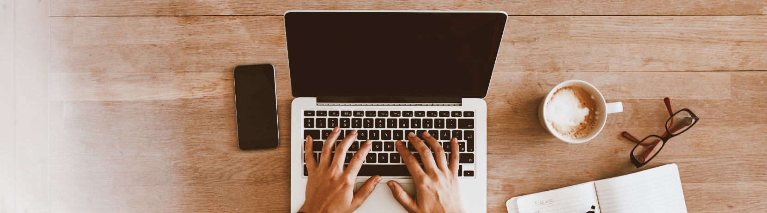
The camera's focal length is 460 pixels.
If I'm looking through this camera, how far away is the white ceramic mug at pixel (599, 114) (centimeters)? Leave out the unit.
70
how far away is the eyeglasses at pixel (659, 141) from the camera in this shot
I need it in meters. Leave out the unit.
0.75
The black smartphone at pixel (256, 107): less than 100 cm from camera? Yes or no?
yes
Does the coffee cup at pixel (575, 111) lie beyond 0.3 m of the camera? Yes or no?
yes
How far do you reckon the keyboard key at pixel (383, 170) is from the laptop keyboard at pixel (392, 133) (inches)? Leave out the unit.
2
